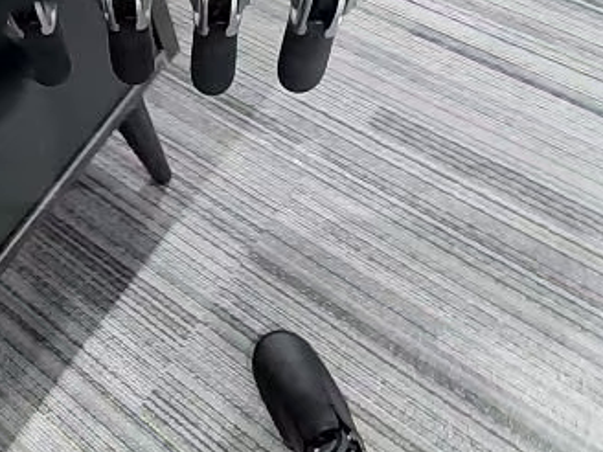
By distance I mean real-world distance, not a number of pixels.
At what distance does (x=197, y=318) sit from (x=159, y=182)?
0.550ft

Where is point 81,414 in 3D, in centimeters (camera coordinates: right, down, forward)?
(-22.4, 19.6, 56.7)

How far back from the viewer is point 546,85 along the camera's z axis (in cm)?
70.7

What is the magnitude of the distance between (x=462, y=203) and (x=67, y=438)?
1.573 feet

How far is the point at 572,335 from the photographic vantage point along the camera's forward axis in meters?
0.627

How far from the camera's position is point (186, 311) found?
609 mm

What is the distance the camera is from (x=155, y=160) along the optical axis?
607mm

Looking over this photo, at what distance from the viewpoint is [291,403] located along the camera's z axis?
0.557 meters

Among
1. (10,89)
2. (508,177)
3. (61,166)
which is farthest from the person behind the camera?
(508,177)

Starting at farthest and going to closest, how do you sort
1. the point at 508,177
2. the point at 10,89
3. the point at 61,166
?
the point at 508,177 → the point at 61,166 → the point at 10,89

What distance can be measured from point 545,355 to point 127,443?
41.2 cm

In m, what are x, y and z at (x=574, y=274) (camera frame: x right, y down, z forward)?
(0.260, 0.047, 0.645)

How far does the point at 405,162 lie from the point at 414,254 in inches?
4.08

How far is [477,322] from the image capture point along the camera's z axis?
625 mm

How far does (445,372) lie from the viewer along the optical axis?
60.8cm

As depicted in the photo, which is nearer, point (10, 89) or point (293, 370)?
point (10, 89)

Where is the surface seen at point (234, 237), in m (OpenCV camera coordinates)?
(-0.074, 0.014, 0.638)

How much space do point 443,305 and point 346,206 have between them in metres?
0.138

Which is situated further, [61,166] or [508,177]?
[508,177]

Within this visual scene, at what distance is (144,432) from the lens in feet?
1.858

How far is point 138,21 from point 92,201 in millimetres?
525

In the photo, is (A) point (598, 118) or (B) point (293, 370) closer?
(B) point (293, 370)

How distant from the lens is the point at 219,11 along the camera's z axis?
0.156 m
